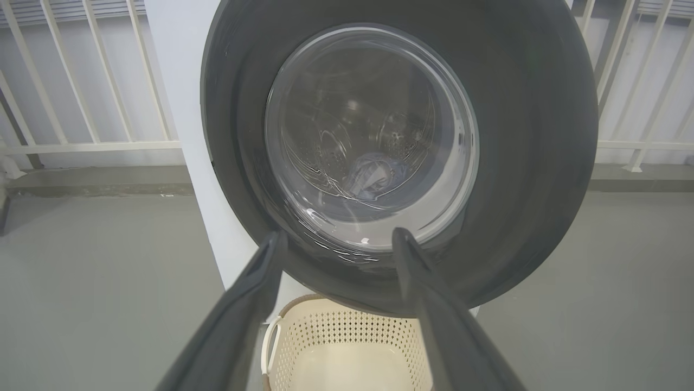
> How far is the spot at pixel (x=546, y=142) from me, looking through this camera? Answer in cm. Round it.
23
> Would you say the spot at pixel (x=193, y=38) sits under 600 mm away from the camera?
yes
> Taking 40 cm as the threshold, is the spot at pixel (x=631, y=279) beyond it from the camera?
yes
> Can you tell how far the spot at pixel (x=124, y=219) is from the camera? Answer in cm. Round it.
101
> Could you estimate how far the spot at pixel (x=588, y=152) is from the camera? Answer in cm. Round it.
21
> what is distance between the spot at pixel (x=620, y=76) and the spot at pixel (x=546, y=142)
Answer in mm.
1362
